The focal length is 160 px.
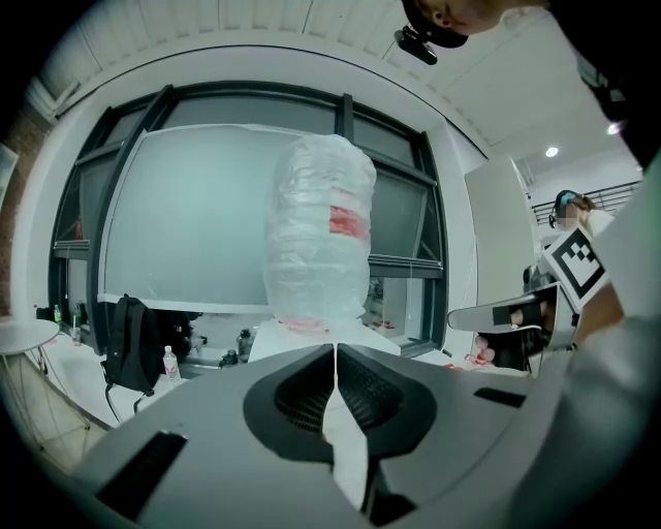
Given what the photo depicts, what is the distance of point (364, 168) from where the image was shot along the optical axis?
32.2 centimetres

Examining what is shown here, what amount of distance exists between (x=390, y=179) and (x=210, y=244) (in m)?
1.372

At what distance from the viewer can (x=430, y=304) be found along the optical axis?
4.125 ft

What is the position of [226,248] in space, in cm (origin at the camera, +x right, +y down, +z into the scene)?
(-57.2, -9.1, 74.3)

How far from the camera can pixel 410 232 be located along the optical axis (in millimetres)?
1268

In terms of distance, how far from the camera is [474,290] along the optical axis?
909mm

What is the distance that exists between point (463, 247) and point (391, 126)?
4.456 feet

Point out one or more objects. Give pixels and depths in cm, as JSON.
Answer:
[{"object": "wrapped bottle", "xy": [318, 239], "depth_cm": 27.3}]

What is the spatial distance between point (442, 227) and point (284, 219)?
4.549 ft

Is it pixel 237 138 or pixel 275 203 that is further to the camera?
pixel 237 138

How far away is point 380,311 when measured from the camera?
1544 mm

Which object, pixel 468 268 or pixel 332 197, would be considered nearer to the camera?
pixel 332 197

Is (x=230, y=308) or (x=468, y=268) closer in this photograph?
(x=230, y=308)

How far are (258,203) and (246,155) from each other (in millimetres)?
354

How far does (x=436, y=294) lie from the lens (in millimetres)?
1216

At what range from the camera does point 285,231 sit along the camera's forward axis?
281 mm

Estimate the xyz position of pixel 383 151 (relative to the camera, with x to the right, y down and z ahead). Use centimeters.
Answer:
(47.2, -106.5, 122.6)

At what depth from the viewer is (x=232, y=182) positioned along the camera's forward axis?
2.484ft
